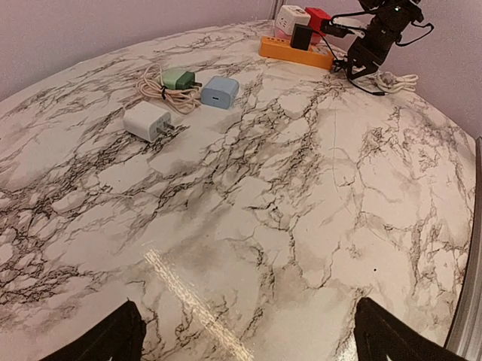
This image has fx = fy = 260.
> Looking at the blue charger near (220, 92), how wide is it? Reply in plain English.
It's about 4.4 centimetres across.
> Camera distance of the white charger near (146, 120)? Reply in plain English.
About 26.2 centimetres from the camera.
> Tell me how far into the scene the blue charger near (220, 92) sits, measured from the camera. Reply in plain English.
Depth: 31.9 centimetres.
